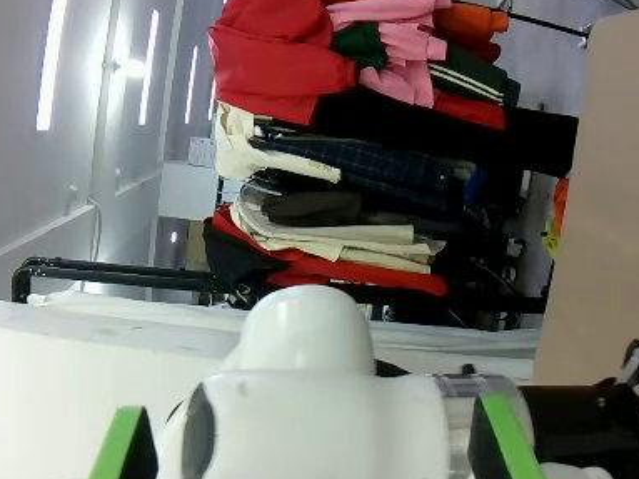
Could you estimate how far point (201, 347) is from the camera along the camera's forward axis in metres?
1.898

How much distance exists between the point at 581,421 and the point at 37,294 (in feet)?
8.427

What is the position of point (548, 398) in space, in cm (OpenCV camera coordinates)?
(12.7, 8.8, 31.2)

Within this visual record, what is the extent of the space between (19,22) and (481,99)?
6.881 feet

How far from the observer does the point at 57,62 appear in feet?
10.000

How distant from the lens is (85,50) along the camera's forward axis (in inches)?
137.68

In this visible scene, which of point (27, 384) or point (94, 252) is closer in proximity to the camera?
point (27, 384)

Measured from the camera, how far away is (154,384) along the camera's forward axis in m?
1.830

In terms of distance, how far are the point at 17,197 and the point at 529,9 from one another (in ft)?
9.578

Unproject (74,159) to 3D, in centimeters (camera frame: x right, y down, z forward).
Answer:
(-155.7, -51.1, 360.2)

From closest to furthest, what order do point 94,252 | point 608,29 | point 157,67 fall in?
point 608,29 < point 94,252 < point 157,67

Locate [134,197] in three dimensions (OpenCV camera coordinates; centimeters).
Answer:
(-161.9, -36.6, 511.1)

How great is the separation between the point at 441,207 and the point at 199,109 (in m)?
4.694

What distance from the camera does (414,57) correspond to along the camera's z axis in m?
1.734

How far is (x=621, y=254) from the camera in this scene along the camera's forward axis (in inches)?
28.79

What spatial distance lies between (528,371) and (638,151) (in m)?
1.467

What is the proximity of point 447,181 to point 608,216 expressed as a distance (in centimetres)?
114.2

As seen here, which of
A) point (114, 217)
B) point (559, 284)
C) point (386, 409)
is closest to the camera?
point (386, 409)

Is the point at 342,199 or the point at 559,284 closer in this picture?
the point at 559,284

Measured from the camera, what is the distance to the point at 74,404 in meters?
1.815

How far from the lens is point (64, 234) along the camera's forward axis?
11.626 feet

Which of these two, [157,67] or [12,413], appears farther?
[157,67]

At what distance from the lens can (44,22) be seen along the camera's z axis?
2.758m
